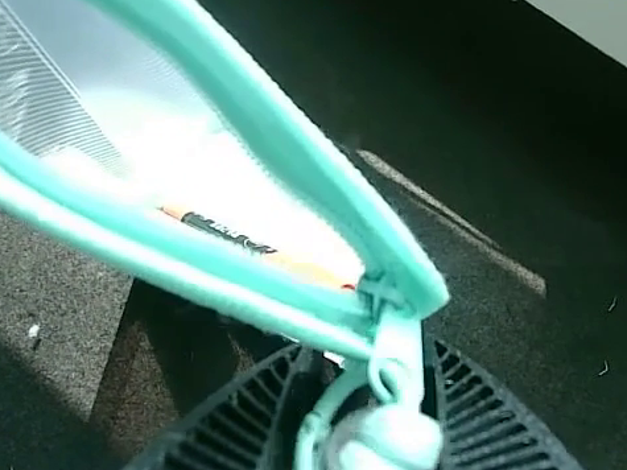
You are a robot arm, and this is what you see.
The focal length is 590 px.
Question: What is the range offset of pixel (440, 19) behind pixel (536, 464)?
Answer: 12.3 inches

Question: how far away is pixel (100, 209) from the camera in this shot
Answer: 3.3 inches

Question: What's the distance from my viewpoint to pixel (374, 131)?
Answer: 14.0 inches

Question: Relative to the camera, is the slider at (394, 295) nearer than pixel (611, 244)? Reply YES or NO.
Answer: YES

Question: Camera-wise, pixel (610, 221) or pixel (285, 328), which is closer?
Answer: Pixel (285, 328)

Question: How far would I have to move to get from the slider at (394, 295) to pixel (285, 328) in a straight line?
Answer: 0.8 inches

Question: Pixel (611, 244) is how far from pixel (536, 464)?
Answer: 11.1 inches

